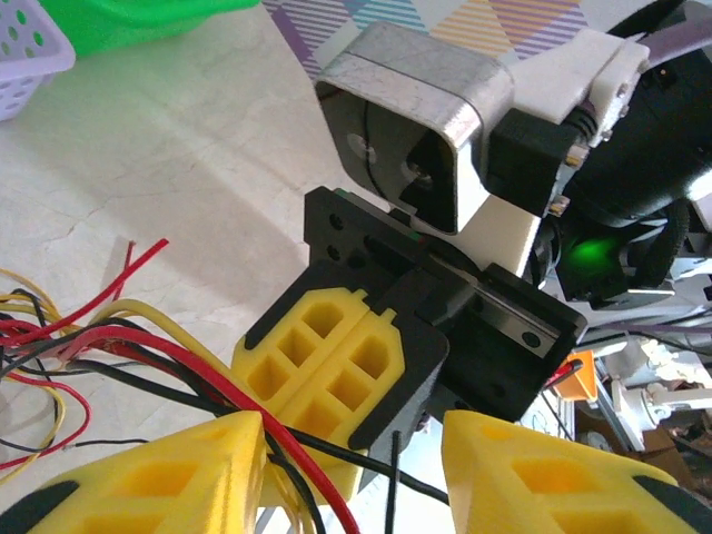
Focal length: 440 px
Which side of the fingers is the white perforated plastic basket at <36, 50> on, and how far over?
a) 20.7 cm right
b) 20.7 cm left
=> b
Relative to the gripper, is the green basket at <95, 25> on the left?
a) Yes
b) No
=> a
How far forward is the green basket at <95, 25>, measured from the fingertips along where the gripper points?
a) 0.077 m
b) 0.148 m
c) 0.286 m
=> c
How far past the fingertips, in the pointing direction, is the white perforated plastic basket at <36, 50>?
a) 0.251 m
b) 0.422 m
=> a
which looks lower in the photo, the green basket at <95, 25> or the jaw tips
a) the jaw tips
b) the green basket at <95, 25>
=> a
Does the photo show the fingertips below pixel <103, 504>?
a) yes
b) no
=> b
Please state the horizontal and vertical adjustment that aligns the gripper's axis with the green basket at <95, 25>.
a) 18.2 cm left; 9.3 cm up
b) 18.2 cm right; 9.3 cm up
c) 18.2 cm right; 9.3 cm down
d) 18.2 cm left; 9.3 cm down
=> a
